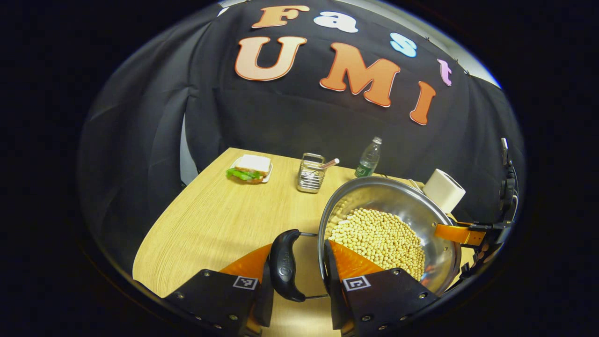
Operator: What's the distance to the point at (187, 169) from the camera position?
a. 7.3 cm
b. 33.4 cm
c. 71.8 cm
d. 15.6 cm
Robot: c. 71.8 cm
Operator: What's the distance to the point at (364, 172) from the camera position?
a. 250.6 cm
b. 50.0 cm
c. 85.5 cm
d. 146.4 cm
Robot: b. 50.0 cm
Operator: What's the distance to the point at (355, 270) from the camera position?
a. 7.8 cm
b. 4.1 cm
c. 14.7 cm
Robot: a. 7.8 cm
